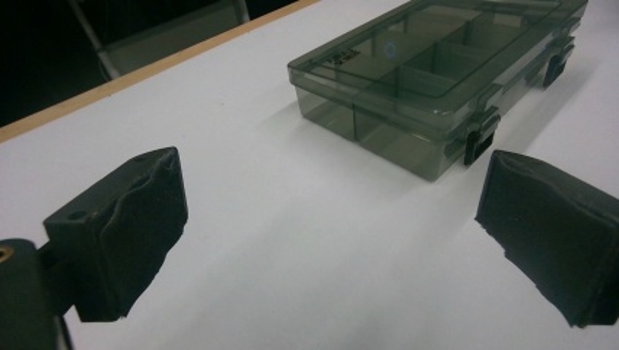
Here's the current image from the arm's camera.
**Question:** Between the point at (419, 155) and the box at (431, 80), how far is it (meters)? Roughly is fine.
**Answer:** 0.06 m.

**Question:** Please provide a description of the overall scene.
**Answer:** A translucent, grey-green plastic case with internal compartments and dark latches rests on a white surface with a tan edge. Two dark gripper fingers extend into view from the left and right. The area beyond the surface is mostly dark.

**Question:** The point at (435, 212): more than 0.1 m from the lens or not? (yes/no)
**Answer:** Yes.

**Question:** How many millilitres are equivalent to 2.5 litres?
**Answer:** 2,500 millilitres

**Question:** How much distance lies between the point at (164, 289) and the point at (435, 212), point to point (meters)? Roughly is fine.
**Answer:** 0.16 m.

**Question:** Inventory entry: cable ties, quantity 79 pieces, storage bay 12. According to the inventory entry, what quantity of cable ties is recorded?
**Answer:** 79 pieces

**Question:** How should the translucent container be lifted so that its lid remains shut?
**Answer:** Keep it level and grip it firmly by the sides of its base, after checking that the latches are fastened.

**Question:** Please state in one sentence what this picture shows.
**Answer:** The picture shows a translucent compartmented case on a white surface, viewed from between two dark gripper fingers.

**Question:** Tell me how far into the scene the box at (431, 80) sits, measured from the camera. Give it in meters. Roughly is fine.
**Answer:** 0.21 m.

